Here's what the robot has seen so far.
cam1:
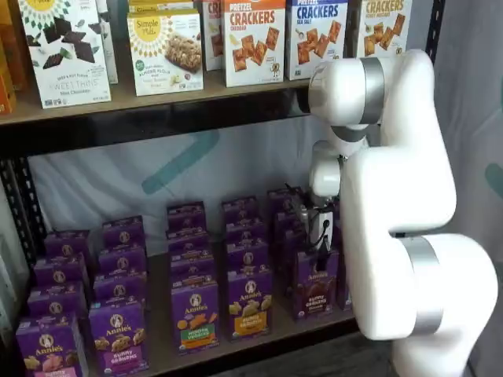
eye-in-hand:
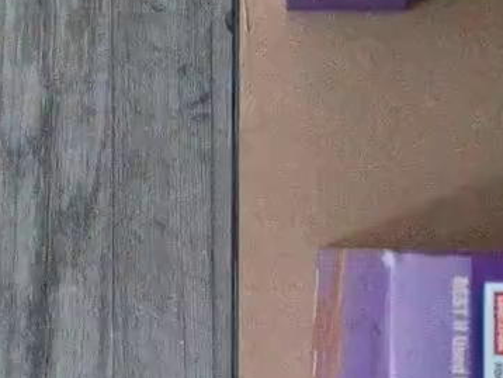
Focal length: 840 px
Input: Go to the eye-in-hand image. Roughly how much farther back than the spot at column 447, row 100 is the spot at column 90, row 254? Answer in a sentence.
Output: Measured from the camera, the spot at column 90, row 254 sits behind the spot at column 447, row 100 by 7.0 centimeters.
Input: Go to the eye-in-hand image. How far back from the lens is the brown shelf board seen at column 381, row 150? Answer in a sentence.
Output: Looking through the camera, the brown shelf board seen at column 381, row 150 is about 33.2 centimeters away.
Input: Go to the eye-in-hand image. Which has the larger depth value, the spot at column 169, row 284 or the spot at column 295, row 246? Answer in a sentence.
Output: Depth comparison of the spot at column 169, row 284 and the spot at column 295, row 246: the farther is the spot at column 169, row 284.
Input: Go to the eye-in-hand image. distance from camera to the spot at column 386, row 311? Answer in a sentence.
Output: The range from the camera to the spot at column 386, row 311 is 13.1 centimeters.
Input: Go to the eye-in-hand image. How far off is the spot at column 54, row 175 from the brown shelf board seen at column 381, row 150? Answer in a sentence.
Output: The estimated distance from the spot at column 54, row 175 to the brown shelf board seen at column 381, row 150 is 16.2 centimeters.
